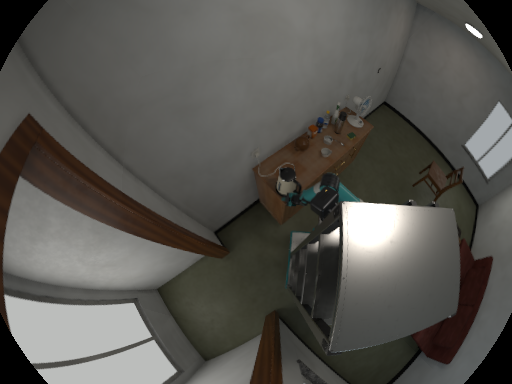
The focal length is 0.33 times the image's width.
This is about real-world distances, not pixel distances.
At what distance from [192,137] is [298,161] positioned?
0.949 meters

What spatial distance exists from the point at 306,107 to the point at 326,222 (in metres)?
1.195

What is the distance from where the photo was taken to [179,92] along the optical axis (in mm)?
630

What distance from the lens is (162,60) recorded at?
46.5 centimetres

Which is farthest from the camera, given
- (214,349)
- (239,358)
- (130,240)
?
(214,349)

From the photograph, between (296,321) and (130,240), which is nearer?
(130,240)

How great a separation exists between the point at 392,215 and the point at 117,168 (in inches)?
41.98

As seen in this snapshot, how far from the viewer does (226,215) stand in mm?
1900

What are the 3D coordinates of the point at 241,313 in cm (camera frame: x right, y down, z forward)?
(-16.9, 141.6, 163.4)

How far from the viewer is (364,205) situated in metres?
0.383

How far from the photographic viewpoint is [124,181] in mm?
623

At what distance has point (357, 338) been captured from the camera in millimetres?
242

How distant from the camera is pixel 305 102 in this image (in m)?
1.266

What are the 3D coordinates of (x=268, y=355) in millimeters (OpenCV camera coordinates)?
(69, 905, 633)

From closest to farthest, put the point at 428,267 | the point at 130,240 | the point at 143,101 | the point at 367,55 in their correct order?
the point at 428,267
the point at 143,101
the point at 130,240
the point at 367,55

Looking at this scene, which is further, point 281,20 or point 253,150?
point 253,150

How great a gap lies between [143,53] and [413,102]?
4451mm

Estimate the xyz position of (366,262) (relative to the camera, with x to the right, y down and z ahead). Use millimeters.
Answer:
(263, 168, 322)

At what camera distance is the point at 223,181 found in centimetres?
138.7

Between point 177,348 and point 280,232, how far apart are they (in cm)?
193.9

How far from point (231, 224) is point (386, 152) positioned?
284.4cm

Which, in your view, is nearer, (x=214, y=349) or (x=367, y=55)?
(x=367, y=55)

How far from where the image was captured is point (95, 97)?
1.222 ft
